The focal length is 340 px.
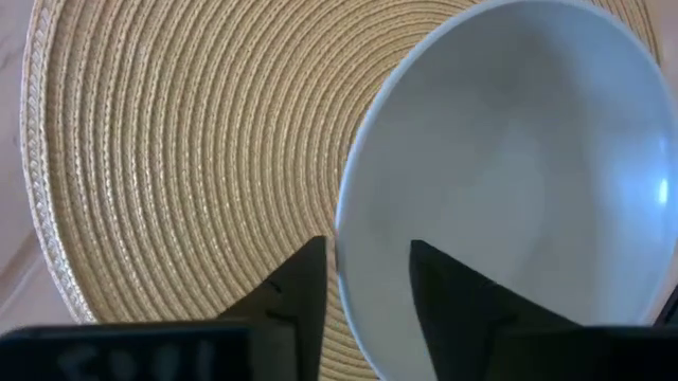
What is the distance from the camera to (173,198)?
0.150m

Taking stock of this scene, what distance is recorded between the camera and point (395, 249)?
0.182 m

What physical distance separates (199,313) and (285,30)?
0.452 ft

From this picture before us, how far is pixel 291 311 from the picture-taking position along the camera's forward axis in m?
0.062

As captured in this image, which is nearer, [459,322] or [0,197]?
[459,322]

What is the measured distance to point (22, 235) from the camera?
0.136 metres

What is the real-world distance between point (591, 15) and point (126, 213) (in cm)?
20.1

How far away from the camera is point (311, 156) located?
0.552 feet

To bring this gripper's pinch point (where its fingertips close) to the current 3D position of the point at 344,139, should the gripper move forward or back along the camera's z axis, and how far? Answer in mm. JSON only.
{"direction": "forward", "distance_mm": 63}

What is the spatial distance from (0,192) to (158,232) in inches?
2.27

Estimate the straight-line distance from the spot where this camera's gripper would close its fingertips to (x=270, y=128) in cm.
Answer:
8.3

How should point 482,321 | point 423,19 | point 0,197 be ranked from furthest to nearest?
1. point 423,19
2. point 0,197
3. point 482,321

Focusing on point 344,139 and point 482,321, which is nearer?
point 482,321

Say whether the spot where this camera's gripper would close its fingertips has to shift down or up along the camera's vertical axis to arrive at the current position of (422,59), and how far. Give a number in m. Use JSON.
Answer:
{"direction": "up", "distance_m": 0.063}

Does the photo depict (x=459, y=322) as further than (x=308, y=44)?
No

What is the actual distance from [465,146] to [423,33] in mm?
64

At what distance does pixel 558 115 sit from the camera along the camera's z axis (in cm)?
17.7

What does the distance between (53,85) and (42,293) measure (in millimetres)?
85

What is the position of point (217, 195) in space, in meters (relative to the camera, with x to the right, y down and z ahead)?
(-0.057, 0.001, 0.156)

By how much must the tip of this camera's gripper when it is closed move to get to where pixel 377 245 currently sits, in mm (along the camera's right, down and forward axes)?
(8, 7, 65)

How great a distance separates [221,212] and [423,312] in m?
0.104

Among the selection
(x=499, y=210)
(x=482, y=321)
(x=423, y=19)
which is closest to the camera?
(x=482, y=321)

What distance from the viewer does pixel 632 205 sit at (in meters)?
0.172

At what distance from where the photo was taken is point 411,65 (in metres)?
0.105

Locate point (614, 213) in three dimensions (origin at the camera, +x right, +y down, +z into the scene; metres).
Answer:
(0.143, 0.010, 0.178)

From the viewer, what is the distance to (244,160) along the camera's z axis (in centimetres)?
15.8

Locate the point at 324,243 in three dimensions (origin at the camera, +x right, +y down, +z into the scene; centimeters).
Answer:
(-0.5, 1.5, 10.0)
